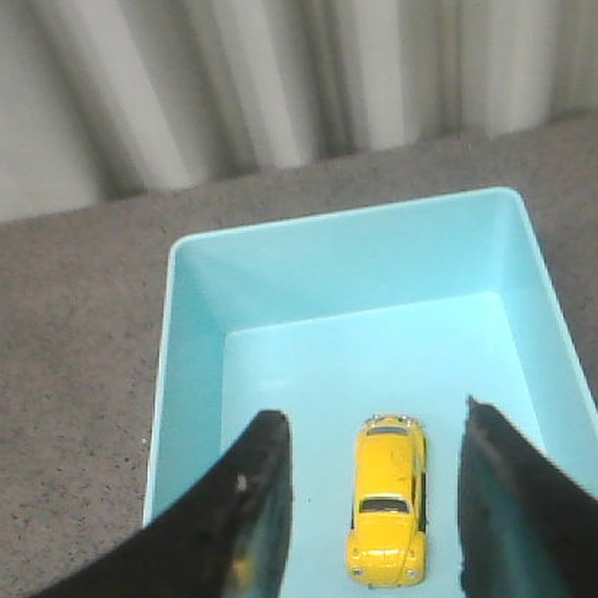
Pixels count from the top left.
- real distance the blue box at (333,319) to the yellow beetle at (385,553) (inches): 7.2
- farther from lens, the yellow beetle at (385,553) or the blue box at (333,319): blue box
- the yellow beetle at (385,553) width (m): 0.042
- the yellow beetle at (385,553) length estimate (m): 0.101
